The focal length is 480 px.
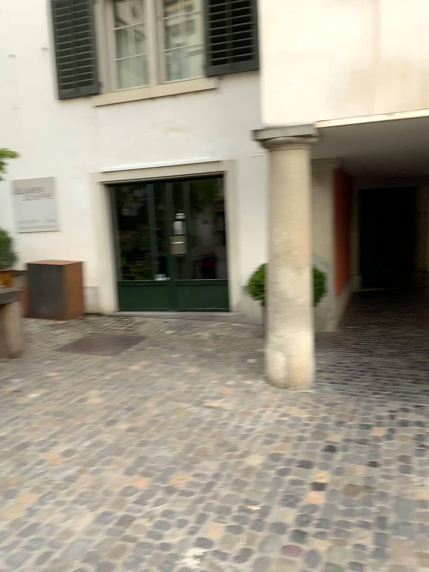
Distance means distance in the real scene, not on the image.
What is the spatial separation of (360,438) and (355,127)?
2352 mm

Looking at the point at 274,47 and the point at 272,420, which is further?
the point at 274,47

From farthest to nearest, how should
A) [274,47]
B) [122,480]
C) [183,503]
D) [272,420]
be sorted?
[274,47]
[272,420]
[122,480]
[183,503]

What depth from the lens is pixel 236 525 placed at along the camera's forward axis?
2.34 metres

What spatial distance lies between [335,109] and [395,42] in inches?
24.5

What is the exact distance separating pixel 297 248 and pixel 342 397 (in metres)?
1.30

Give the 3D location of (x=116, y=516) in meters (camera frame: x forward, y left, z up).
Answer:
(2.42, 0.50, -1.18)

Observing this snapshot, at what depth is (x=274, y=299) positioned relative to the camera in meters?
4.15

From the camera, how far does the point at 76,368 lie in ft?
15.4

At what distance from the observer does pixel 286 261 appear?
409 centimetres

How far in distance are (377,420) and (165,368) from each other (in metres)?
2.06

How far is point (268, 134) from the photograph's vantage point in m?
3.90

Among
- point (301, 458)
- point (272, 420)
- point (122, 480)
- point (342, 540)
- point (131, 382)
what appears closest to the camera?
point (342, 540)

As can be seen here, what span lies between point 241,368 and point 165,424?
1.38 m

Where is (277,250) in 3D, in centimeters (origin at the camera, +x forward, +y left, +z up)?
(409, -53, 29)

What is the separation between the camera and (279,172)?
3.98 metres

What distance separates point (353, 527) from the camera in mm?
2318

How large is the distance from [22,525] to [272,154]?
10.3 ft

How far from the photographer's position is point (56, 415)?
362 centimetres

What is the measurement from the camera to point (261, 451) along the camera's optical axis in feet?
10.1

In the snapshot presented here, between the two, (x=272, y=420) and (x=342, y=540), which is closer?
(x=342, y=540)

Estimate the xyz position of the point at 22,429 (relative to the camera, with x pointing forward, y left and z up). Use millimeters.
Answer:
(3418, 1384, -1037)
